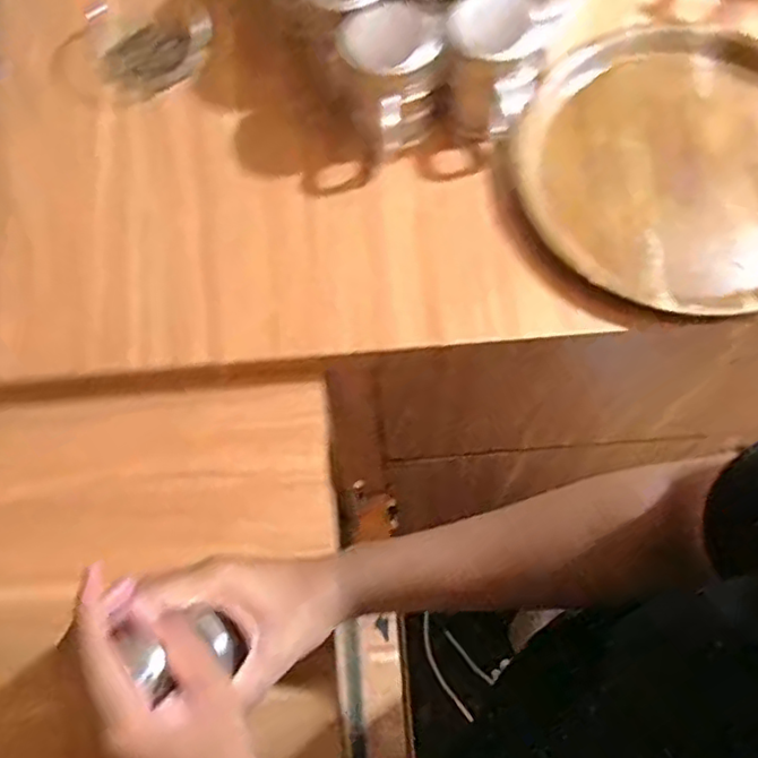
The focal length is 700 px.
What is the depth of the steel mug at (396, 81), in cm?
58.0
